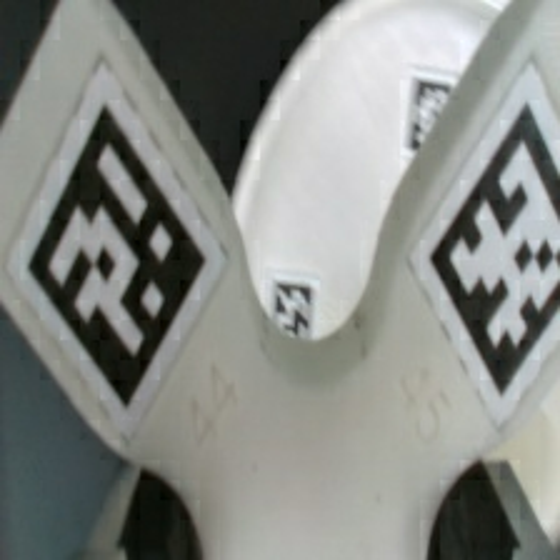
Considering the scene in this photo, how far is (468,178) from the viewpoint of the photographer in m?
0.06

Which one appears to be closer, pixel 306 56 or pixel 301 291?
pixel 306 56

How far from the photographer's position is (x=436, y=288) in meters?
0.07

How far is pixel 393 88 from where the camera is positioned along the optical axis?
0.19 metres

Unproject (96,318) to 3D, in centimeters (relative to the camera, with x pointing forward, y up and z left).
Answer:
(6.5, -0.4, 3.1)

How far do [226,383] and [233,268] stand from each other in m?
0.01

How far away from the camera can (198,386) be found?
6.8 centimetres

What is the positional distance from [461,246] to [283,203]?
13.6 centimetres

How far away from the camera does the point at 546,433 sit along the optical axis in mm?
218

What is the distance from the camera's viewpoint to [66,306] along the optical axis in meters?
0.06

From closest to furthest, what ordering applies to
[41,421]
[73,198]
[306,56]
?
[73,198]
[306,56]
[41,421]

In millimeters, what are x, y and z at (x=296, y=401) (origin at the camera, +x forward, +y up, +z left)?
(69, -12, -2)

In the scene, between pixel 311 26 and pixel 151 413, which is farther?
pixel 311 26

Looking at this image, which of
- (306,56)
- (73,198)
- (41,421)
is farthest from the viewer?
(41,421)

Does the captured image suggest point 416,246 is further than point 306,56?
No

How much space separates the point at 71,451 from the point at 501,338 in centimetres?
20.7

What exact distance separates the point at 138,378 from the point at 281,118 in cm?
13.0

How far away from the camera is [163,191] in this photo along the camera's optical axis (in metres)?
0.06

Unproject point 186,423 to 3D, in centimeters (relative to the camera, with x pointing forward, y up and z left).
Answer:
(6.9, -1.5, 1.7)

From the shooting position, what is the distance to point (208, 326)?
0.216 feet

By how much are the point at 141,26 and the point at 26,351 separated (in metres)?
0.11

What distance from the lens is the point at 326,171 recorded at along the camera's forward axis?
19.6 centimetres

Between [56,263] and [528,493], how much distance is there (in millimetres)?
245
